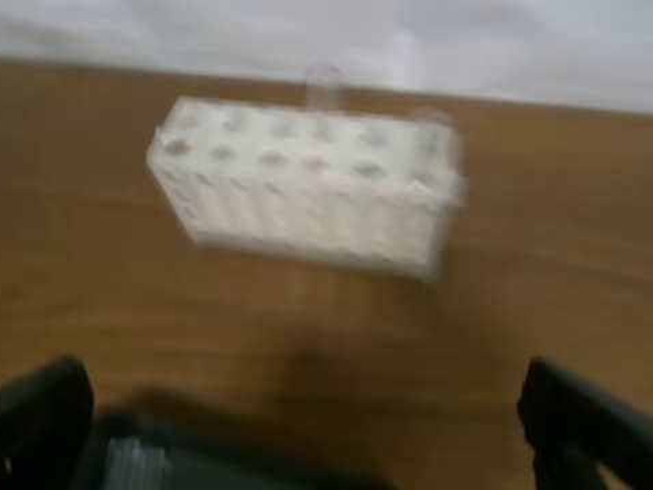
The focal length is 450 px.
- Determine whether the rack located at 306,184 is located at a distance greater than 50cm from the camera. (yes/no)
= No.
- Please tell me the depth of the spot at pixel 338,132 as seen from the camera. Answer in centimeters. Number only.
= 28.6
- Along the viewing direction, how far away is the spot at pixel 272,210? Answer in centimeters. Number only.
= 30.0
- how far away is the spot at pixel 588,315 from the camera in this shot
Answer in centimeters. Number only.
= 30.6
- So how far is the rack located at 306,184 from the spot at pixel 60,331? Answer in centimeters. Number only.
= 21.1
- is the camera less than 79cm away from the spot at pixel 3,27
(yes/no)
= Yes.
